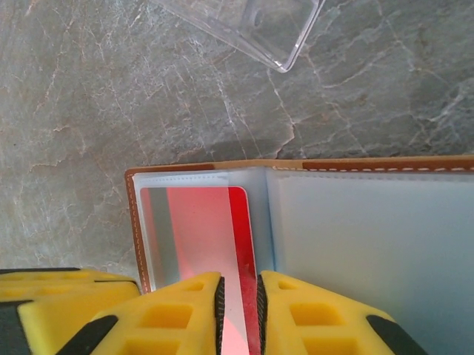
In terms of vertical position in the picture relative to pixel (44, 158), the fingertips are further down.
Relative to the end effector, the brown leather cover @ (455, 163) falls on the right.
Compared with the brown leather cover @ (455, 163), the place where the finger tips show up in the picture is lower.
